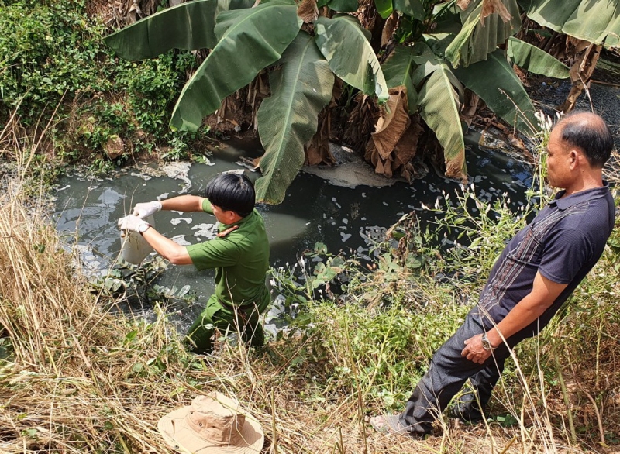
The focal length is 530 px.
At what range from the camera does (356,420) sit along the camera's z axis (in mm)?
2600

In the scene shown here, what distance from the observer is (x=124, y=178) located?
18.5 ft

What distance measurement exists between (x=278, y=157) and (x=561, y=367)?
108 inches

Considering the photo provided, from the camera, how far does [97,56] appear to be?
6207mm

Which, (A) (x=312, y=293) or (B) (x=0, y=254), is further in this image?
(A) (x=312, y=293)

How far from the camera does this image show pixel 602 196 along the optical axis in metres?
2.10

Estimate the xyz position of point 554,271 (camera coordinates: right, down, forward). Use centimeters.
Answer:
(96, 18, 208)

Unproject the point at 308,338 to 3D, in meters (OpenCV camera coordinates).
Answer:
(-0.01, 0.67, 3.18)

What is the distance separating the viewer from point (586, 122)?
6.78ft

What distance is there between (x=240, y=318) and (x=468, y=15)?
148 inches

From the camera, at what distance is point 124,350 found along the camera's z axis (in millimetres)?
2459

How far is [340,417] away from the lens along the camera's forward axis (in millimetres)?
2404

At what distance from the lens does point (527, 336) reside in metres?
2.42

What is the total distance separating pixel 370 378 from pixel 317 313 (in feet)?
1.94

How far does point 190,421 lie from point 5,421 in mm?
659

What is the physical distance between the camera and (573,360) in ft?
9.94

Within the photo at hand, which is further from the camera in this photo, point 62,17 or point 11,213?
point 62,17

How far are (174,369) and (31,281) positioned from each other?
85cm

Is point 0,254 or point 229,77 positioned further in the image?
point 229,77

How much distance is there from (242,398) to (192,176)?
12.4 ft

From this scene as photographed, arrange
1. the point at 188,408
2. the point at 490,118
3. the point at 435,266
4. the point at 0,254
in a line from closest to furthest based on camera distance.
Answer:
the point at 188,408, the point at 0,254, the point at 435,266, the point at 490,118

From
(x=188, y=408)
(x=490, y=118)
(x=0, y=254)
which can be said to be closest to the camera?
(x=188, y=408)

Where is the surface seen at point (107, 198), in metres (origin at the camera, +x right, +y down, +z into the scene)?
(-2.03, -0.28, 5.28)
